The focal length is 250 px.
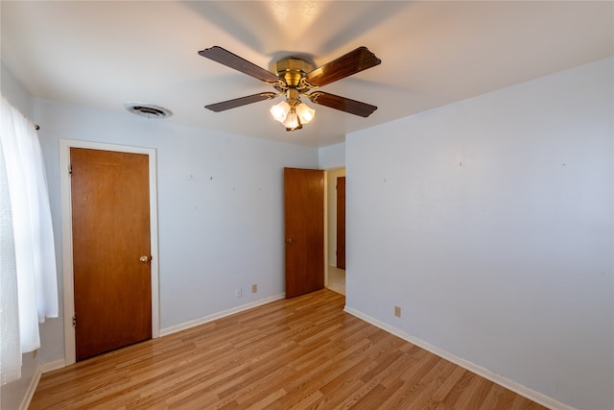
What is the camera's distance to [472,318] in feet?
7.13

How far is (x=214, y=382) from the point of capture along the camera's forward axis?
204 centimetres

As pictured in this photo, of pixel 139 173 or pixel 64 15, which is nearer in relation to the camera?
pixel 64 15

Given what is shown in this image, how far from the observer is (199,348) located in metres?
2.51

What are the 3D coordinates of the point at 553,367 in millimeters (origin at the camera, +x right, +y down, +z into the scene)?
(1777, 1171, 1774)

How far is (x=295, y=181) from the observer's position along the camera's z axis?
375 cm

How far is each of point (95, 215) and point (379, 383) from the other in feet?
9.81

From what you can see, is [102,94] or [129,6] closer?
[129,6]

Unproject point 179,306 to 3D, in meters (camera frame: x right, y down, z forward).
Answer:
(-1.48, 1.18, 2.86)

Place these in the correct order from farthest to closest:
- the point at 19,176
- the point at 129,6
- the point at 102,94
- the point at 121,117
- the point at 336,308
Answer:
the point at 336,308 → the point at 121,117 → the point at 102,94 → the point at 19,176 → the point at 129,6

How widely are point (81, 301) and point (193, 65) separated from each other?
94.3 inches

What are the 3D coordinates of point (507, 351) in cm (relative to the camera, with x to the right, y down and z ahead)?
(161, 118, 198)

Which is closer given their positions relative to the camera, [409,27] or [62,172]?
[409,27]

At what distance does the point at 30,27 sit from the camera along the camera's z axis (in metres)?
1.23

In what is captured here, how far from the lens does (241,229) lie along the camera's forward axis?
334cm

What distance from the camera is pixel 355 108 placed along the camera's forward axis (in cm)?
171

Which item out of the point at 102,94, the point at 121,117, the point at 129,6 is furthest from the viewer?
the point at 121,117

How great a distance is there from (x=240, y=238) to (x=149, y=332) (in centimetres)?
140

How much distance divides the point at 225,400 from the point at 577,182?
116 inches

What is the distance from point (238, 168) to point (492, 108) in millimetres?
2781

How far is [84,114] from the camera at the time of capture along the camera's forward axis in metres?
2.31

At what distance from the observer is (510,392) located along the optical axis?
1914 millimetres

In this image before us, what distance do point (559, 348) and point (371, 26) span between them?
2471 mm
